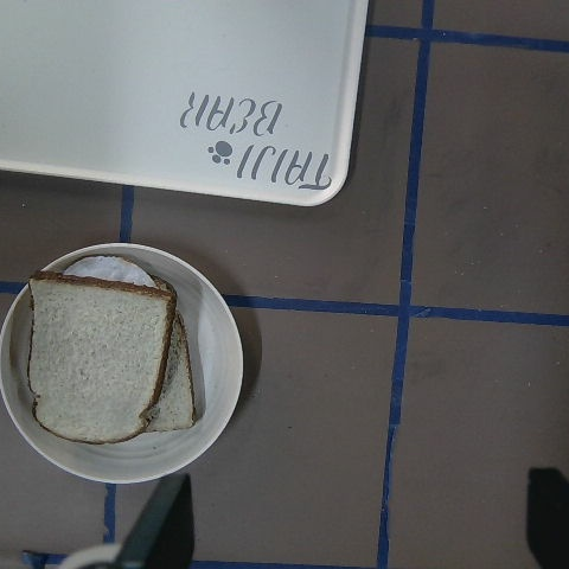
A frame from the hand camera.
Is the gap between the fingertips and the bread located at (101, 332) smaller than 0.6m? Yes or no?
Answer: yes
